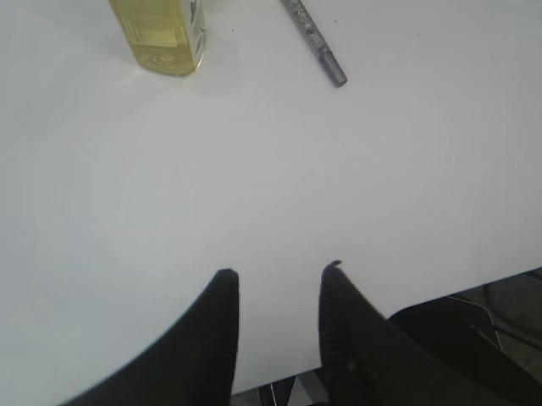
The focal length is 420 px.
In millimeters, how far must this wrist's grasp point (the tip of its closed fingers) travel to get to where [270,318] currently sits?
235

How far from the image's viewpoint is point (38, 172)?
1.164 feet

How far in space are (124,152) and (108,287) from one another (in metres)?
0.114

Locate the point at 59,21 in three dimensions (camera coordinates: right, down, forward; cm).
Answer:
(-19.5, -15.5, 38.8)

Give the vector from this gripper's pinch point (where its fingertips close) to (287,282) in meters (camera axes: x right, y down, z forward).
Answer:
(0.011, 0.047, 0.230)

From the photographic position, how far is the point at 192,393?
0.063m

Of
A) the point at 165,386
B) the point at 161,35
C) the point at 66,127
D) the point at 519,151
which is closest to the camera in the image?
the point at 165,386

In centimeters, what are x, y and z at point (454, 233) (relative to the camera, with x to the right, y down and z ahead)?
(16.2, 3.9, 37.2)

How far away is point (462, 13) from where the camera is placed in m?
0.425

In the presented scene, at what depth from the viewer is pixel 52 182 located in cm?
35.4

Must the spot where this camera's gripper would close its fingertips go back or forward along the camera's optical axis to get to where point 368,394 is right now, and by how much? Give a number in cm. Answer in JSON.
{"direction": "back", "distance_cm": 5.3}

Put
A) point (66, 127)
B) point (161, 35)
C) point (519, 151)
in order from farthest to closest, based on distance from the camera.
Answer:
point (519, 151) → point (66, 127) → point (161, 35)

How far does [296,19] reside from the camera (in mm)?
400

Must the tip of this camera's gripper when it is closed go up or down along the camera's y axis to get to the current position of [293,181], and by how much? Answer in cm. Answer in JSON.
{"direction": "up", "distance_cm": 3.9}

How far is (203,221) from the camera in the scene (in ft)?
1.169

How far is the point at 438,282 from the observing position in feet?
1.186

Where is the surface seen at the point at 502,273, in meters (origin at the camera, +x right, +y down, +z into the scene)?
(0.202, 0.074, 0.368)

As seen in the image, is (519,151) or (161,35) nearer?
(161,35)

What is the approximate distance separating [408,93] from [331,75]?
76mm

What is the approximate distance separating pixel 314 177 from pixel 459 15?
22.9cm

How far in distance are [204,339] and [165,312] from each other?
0.275 metres

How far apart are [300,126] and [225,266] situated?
0.468 ft

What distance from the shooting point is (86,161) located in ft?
1.182

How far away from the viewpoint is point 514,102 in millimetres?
406

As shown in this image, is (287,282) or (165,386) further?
(287,282)

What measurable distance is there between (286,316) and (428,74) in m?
0.264

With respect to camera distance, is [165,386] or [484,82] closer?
[165,386]
